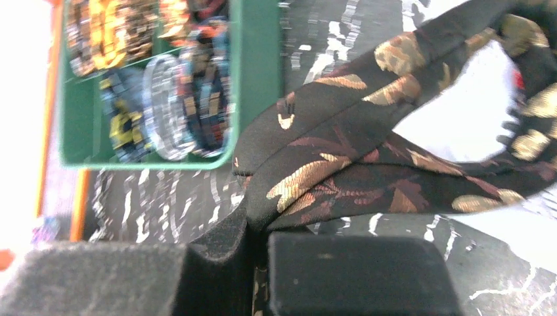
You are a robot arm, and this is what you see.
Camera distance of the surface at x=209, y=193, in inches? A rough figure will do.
14 inches
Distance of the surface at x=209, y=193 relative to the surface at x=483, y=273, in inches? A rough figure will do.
11 inches
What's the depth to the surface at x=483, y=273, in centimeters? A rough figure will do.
20 centimeters
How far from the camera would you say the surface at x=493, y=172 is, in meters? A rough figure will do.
0.17 meters
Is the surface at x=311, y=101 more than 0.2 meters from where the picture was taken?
no
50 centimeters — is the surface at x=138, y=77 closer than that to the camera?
yes
